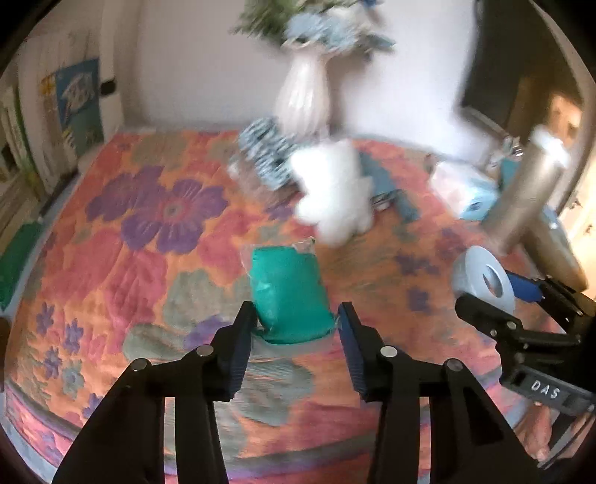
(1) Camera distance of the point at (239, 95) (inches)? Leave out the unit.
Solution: 14.7
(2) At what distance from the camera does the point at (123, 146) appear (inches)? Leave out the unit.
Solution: 10.6
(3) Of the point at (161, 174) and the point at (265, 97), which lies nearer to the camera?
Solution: point at (161, 174)
